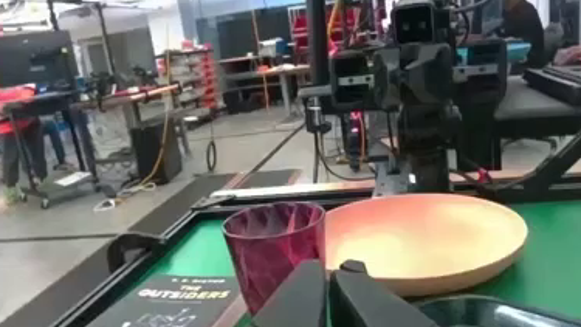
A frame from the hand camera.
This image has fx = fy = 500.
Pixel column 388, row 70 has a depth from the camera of 55.8 cm.
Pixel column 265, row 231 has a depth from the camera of 47.8 cm.
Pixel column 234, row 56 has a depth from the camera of 595.9 cm.
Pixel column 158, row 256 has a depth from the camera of 69.3 cm.
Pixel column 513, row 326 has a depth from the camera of 41.5 cm.
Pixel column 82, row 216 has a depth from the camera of 405.2 cm.
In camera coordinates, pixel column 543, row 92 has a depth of 112.6 cm.
